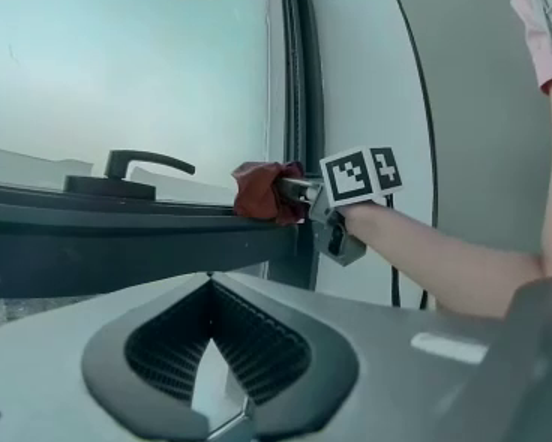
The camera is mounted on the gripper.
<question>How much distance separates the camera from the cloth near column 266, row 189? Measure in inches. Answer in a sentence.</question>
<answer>From where the picture was taken, the cloth near column 266, row 189 is about 14.8 inches away.</answer>
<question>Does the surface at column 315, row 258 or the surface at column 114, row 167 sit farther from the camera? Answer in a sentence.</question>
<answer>Comparing the surface at column 315, row 258 with the surface at column 114, row 167, the object at greater depth is the surface at column 315, row 258.</answer>
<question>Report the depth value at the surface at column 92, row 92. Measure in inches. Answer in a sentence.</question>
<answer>From the viewpoint of this photo, the surface at column 92, row 92 is 7.7 inches away.</answer>
